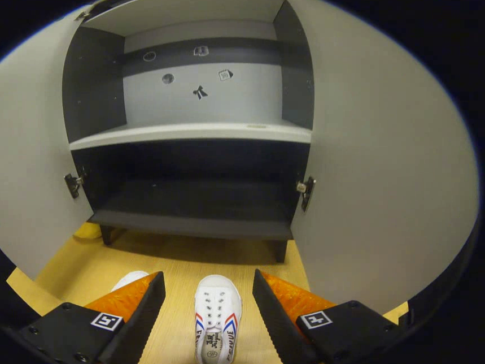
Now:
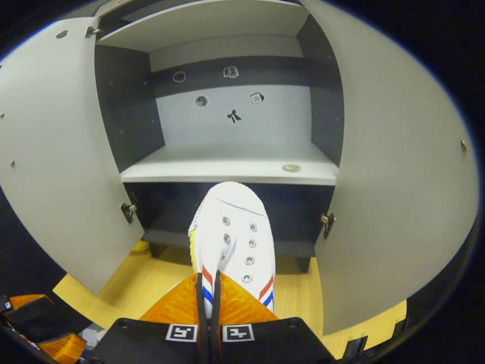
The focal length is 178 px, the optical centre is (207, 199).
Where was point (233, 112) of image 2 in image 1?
[199, 88]
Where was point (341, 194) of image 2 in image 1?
[318, 152]
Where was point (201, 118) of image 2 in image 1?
[166, 94]
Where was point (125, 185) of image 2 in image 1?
[72, 155]
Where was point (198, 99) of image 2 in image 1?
[165, 77]
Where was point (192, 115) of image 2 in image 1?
[157, 92]
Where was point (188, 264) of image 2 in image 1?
[146, 254]
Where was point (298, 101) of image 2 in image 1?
[269, 78]
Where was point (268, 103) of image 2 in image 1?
[237, 80]
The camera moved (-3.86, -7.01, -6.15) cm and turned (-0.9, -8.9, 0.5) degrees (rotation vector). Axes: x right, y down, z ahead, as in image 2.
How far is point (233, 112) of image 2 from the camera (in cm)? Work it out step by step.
In image 1: (199, 88)
Lens distortion: too large to triangulate
Estimated depth ≈ 47.6 cm
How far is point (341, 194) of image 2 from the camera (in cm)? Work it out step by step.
In image 1: (318, 152)
Lens distortion: too large to triangulate
Estimated depth ≈ 23.7 cm
